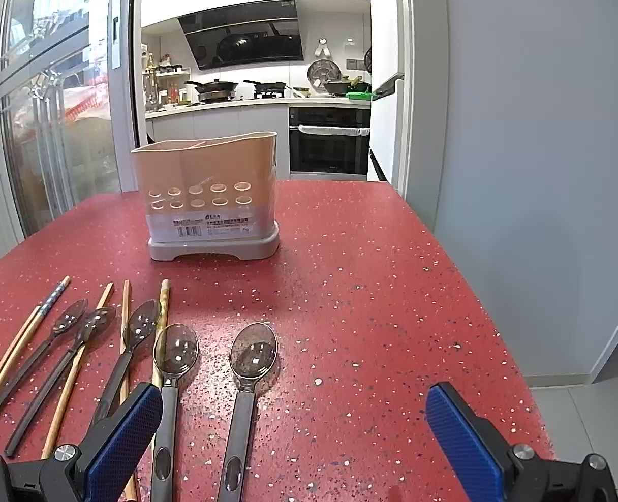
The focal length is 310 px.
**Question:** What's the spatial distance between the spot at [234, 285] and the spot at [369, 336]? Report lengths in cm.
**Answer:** About 13.6 cm.

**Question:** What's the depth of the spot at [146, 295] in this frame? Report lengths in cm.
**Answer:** About 27.4 cm.

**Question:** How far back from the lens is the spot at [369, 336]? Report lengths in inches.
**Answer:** About 9.0 in.

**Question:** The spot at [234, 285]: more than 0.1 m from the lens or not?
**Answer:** Yes.

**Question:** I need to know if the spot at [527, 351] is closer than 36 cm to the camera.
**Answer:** No.

